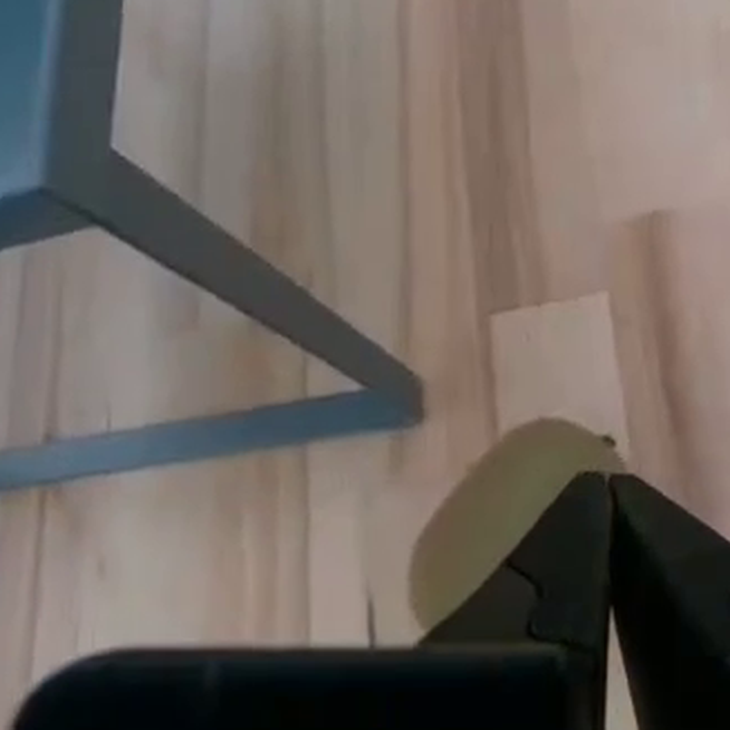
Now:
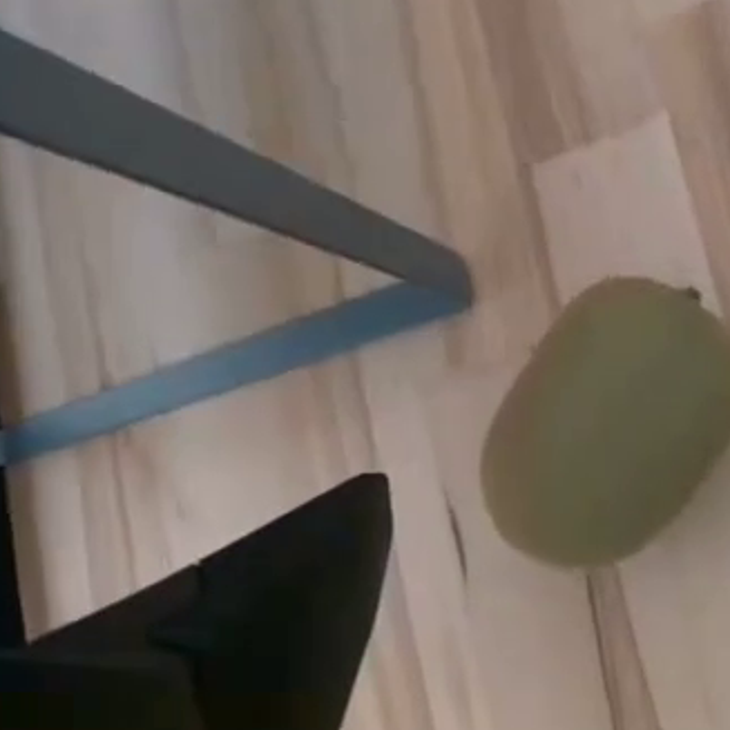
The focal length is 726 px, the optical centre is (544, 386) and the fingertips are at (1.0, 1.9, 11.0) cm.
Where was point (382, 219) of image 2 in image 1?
[356, 333]
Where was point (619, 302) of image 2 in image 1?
[548, 440]
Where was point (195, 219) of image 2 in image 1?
[181, 298]
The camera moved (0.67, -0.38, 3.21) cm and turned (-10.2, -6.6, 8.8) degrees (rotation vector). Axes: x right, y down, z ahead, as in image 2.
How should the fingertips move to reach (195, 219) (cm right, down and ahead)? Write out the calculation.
Match in image 1: (181, 298)
Lens distortion: small
With the camera's turn undone = (181, 298) rotated by (10.2, 6.6, -8.8) degrees = (252, 221)
Shift in x = 252 - 195 = 57 px
Pixels from centre = 252 - 544 = -292 px
Depth = (focal length * move right - pixels from centre * move ahead) / shift = (726 * 0.67 - (-292) * 3.21) / 57 = (486.42 - (-937.32)) / 57 = 1423.74 / 57 = 25.0 cm
Right of the camera = (x - centre x) * depth / focal length = (195 - 544) * 25.0 / 726 = -12.0 cm
Down from the camera = (y - centre y) * depth / focal length = (219 - 386) * 25.0 / 726 = -5.8 cm
From the fingertips = (right, down, depth) - fingertips = (-12.0, -5.8, 25.0) - (1.0, 1.9, 11.0) = (-13.0, -7.7, 14.0) cm
Would closing now pinch that exact spot? no
